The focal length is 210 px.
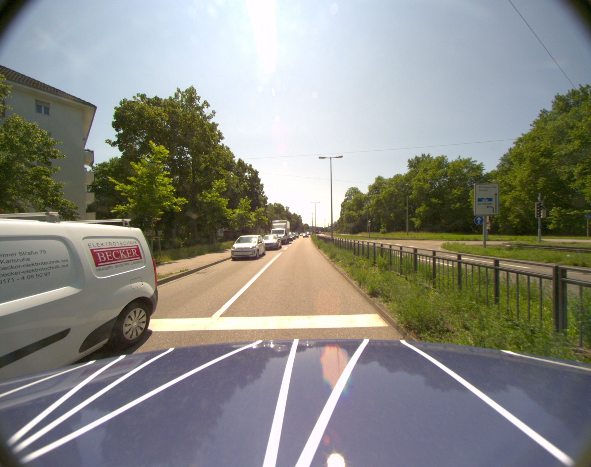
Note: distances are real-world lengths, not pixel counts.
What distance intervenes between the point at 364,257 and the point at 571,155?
47.4 meters

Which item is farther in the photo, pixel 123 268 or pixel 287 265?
pixel 287 265

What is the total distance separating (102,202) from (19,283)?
80.3 meters

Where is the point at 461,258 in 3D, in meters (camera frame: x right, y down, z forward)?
(10.44, 1.41, 13.18)

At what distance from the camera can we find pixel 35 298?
1.94 meters

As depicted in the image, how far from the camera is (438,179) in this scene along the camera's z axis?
60.5 meters

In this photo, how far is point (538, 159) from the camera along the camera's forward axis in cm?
3447

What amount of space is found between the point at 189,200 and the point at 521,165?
52.9 m

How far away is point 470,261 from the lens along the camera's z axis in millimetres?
11505

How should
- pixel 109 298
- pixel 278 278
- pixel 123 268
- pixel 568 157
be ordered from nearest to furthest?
1. pixel 109 298
2. pixel 123 268
3. pixel 278 278
4. pixel 568 157

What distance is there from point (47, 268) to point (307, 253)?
556 inches

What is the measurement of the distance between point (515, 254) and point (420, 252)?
561 cm

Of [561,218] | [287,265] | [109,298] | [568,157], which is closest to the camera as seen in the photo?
[109,298]

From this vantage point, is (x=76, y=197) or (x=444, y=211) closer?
(x=76, y=197)

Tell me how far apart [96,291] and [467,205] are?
67755mm

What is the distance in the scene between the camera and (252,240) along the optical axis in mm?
14095

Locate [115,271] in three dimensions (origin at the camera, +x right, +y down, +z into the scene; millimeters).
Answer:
(-2442, 483, 2797)

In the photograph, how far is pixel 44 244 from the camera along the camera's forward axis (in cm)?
214

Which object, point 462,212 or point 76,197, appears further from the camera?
point 462,212

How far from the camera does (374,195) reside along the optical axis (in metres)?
77.1

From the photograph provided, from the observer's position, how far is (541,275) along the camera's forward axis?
7.87 meters

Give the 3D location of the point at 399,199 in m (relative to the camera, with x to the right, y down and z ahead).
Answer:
(34.17, -12.14, 69.05)

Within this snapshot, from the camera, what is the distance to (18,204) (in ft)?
32.9
